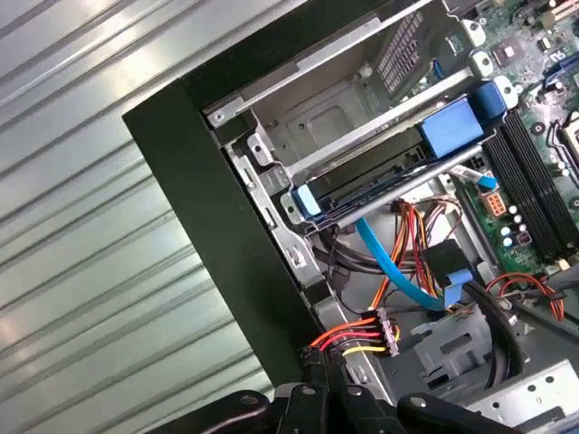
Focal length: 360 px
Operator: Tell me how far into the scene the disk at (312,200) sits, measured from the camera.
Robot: Estimated at 6.9 inches.
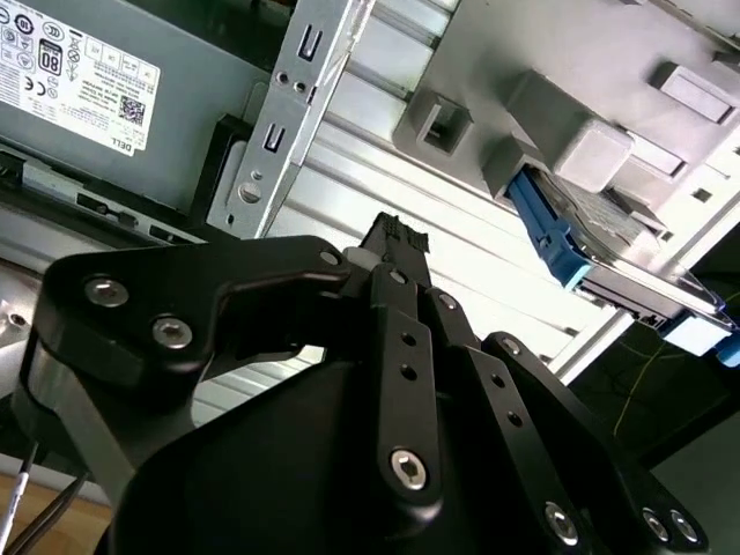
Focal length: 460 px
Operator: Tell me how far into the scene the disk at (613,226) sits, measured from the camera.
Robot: Estimated at 10.8 inches.
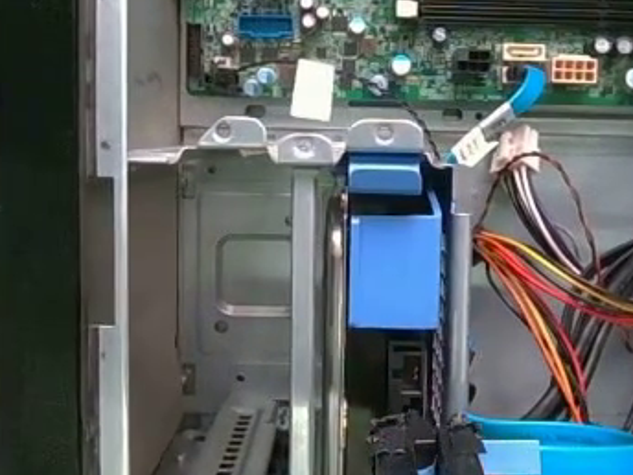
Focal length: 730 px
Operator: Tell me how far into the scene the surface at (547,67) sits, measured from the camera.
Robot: Estimated at 11.6 inches.
